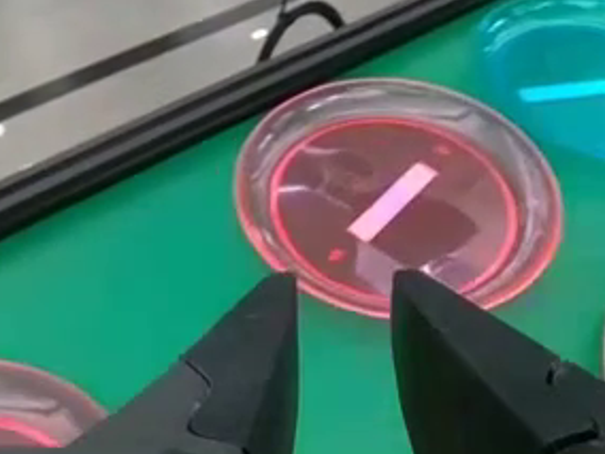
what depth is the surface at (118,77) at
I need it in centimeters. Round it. I'd estimate 178 centimeters.
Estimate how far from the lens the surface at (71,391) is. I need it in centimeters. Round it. That's 28 centimeters.
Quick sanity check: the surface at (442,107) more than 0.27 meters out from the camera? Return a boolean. True
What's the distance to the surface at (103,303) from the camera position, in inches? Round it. It's about 12 inches away.
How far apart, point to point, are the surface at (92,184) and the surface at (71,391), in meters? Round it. Somewhere around 0.11 meters.
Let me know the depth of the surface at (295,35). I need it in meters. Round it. The camera is 1.51 meters from the surface at (295,35).
